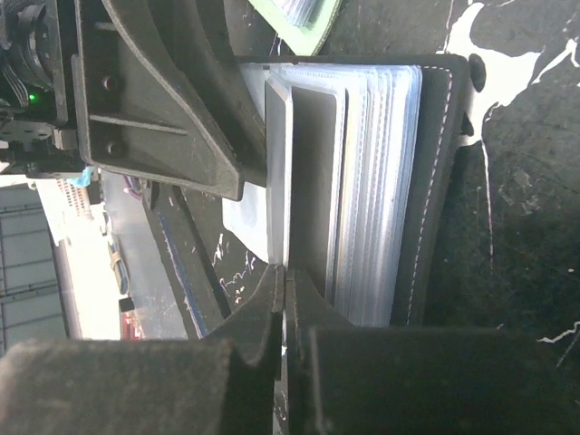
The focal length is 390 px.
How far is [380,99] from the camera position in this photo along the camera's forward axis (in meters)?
0.104

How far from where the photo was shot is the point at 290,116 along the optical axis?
0.117 meters

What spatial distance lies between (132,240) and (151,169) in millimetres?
554

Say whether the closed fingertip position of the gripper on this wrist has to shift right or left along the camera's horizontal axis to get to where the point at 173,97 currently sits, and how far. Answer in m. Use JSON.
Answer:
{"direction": "left", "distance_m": 0.043}

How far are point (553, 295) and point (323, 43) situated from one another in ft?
0.385

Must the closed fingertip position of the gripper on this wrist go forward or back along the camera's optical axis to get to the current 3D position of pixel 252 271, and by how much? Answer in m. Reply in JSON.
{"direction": "forward", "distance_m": 0.103}

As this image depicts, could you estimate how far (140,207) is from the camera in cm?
55.7

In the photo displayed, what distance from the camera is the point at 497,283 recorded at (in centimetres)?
10.7

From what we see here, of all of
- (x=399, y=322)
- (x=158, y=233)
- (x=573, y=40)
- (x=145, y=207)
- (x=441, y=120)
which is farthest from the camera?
(x=145, y=207)

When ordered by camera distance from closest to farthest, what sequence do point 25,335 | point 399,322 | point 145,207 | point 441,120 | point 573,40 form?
point 573,40 < point 441,120 < point 399,322 < point 145,207 < point 25,335

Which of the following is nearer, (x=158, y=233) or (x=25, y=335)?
(x=158, y=233)

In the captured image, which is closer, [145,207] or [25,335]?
[145,207]

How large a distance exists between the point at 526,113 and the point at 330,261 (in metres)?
0.068

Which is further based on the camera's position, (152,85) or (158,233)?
(158,233)

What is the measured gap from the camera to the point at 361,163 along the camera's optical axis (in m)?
0.113

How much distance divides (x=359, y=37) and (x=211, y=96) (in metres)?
0.064

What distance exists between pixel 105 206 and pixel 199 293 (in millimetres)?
720

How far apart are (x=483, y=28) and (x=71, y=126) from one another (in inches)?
6.82

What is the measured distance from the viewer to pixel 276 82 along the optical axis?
12.4 cm

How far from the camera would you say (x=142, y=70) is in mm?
158

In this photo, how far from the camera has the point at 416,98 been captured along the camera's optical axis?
0.103 meters

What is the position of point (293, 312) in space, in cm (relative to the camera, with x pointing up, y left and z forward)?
(-2.3, -0.1, 9.5)

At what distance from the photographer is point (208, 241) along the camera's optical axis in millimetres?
322

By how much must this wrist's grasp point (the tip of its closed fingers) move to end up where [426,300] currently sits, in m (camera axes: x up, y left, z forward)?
(-0.007, -0.047, -0.018)

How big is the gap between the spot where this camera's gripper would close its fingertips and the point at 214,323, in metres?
0.231

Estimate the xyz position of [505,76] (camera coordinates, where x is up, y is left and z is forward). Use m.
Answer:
(0.035, -0.053, 0.097)

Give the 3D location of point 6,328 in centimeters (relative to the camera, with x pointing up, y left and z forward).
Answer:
(-59.5, 151.6, 208.5)
